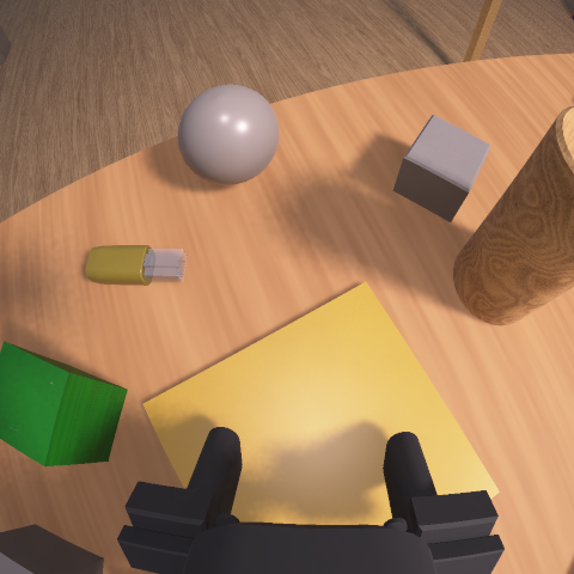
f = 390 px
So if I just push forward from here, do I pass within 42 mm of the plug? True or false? false
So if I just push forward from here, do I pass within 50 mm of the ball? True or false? false
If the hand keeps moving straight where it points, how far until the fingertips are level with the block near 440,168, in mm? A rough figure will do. 50 mm
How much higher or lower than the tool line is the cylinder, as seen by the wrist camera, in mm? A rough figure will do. 80 mm up
